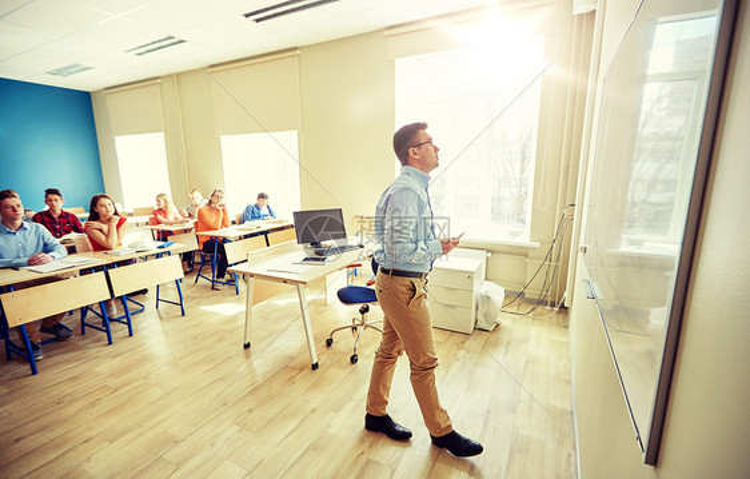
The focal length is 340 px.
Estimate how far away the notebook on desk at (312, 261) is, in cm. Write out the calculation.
Edges: (293, 262), (336, 257)
Real span ≈ 34.2 cm
Span in pixels = √((336 − 293)² + (262 − 257)²) = 43 px
Distance = focal length × real span ÷ span in pixels = 340 × 34.2 ÷ 43 = 270.4 cm
